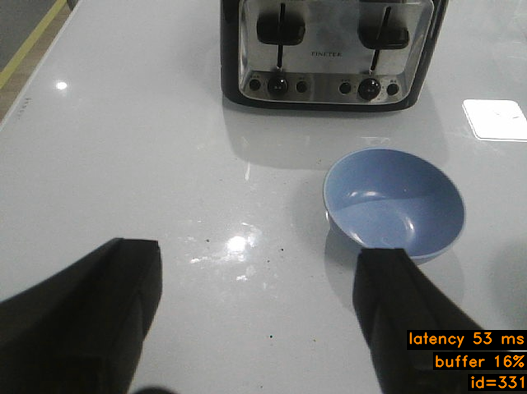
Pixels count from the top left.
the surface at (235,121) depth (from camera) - 0.539 meters
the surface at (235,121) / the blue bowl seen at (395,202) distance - 0.229 meters
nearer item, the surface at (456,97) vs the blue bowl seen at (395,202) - the blue bowl seen at (395,202)
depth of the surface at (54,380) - 0.074 meters
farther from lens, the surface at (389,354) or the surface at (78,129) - the surface at (78,129)
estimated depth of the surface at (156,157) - 0.495 meters
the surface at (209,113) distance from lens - 0.548 meters
